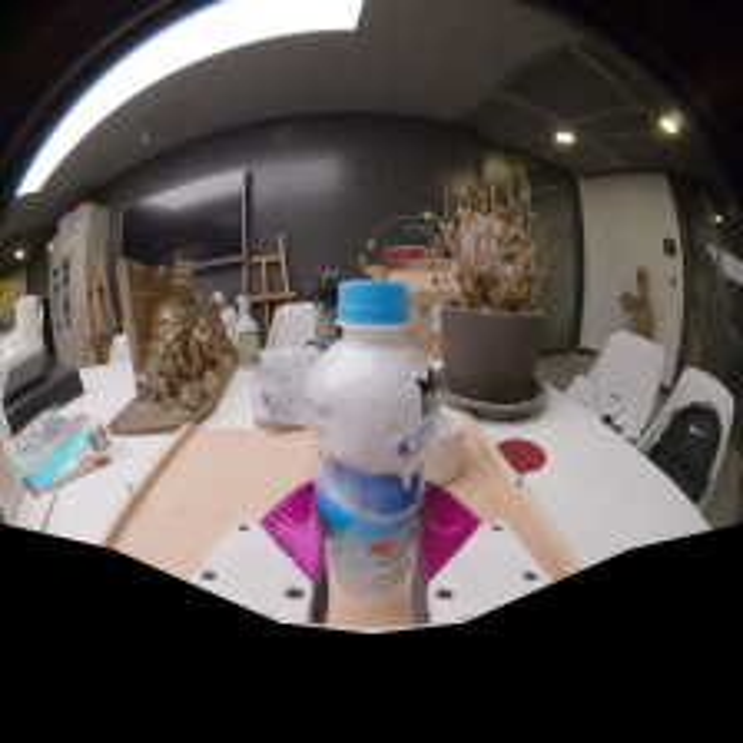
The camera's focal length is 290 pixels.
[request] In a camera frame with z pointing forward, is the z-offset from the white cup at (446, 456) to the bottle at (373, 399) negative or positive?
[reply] Negative.
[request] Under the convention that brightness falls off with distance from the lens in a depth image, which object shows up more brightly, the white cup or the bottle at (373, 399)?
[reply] The bottle.
